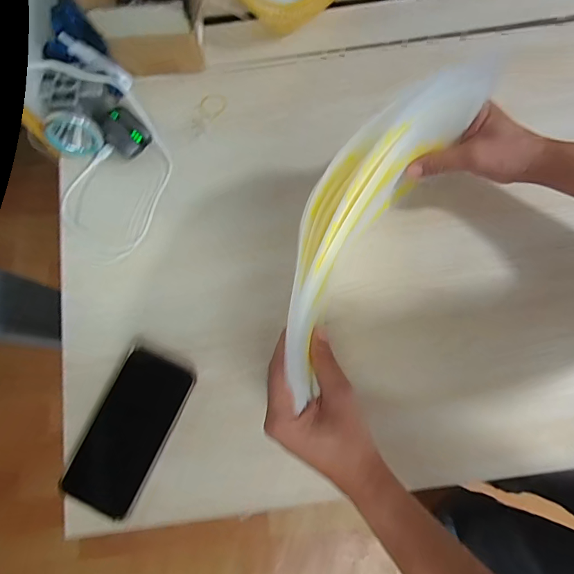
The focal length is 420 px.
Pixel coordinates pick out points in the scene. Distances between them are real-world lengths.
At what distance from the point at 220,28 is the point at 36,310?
0.487 m

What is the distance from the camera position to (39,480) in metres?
1.178

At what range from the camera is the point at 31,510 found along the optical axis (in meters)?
1.146

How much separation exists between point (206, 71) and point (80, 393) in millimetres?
413

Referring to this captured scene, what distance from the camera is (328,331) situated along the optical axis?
1.481 feet

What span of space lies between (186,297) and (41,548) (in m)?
1.089

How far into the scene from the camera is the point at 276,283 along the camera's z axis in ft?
1.541

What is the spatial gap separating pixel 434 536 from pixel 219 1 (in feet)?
2.072

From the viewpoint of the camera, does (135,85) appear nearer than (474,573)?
No

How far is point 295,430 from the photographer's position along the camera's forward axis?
1.111ft

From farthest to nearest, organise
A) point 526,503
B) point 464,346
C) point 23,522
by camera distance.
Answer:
point 23,522
point 526,503
point 464,346

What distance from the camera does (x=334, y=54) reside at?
53.1 centimetres

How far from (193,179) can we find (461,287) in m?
0.333

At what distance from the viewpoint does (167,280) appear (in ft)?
1.531

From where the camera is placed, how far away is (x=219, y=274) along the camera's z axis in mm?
467

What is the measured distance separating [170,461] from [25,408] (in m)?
1.060

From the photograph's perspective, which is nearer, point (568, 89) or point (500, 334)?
point (500, 334)

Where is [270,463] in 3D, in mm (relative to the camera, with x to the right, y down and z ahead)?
(-17, 182, 430)

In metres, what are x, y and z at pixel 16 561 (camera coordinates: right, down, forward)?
(-0.712, 0.723, 1.095)

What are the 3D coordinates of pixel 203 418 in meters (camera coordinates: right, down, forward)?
(-0.088, 0.139, 0.439)

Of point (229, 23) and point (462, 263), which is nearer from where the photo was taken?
point (462, 263)

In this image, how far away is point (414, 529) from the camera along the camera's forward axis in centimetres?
31.9

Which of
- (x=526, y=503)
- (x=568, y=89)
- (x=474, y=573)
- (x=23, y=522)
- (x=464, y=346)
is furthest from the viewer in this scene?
(x=23, y=522)
